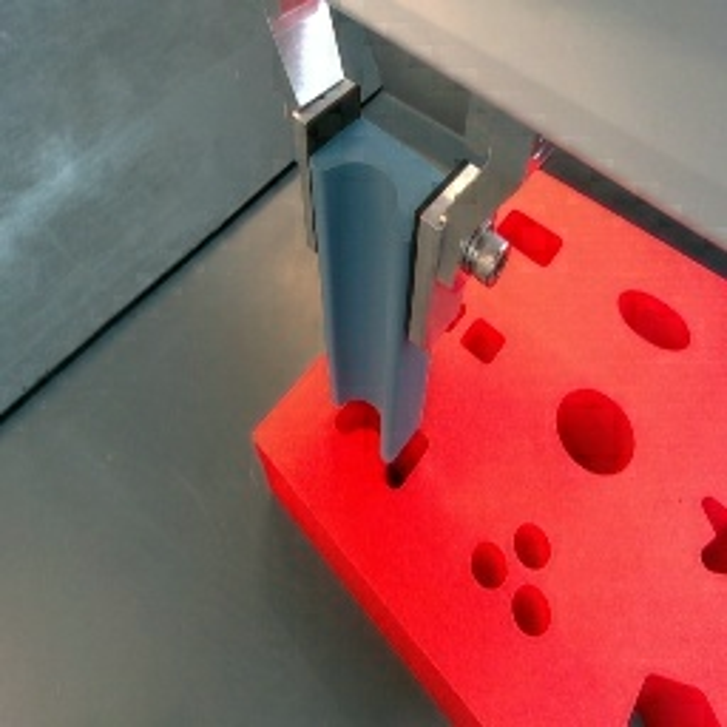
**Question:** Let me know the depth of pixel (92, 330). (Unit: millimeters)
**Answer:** 303 mm

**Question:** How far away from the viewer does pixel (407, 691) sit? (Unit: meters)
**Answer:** 0.207 m

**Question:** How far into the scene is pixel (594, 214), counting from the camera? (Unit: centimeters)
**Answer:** 27.2 cm

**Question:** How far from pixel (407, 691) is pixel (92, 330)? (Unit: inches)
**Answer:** 10.3 in

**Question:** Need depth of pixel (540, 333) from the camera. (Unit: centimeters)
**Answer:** 23.4 cm

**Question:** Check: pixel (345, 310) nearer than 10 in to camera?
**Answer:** yes

